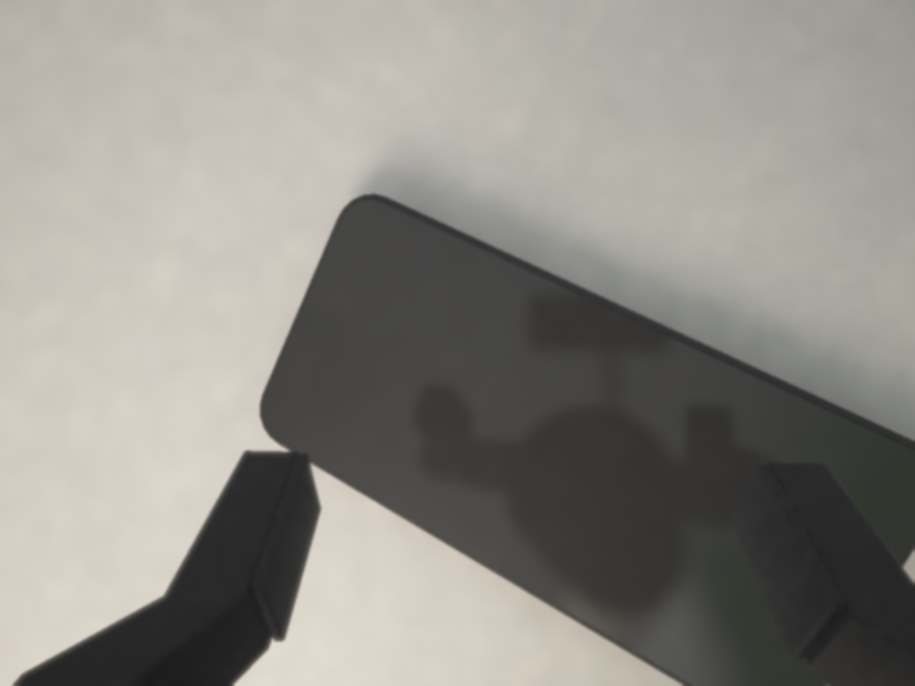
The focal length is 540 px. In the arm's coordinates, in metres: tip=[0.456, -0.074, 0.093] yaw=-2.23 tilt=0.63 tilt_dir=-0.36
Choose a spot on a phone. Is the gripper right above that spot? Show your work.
Phone: at (564, 439)
Going straight down, the gripper lands at: (544, 441)
Error right in the image ≈ 0.004 m
Error up in the image ≈ 0.001 m
Image right, in the arm's axes = (cos(yaw), sin(yaw)) = (cos(-2.23), sin(-2.23)) = (-0.612, -0.790)
Image up, in the arm's axes = (-sin(yaw), cos(yaw)) = (0.790, -0.612)
Move = error right · image right + error up · image up = 0.004 · (-0.612, -0.790) + 0.001 · (0.790, -0.612) = (-0.002, -0.004) m
Target = tip + move = (0.456, -0.074) + (-0.002, -0.004) = (0.454, -0.078) m
Length of the move = √((-0.002)² + (-0.004)²) = 0.004 m
Lined up (within 0.02 m)? 0.004 < 0.02, so yes
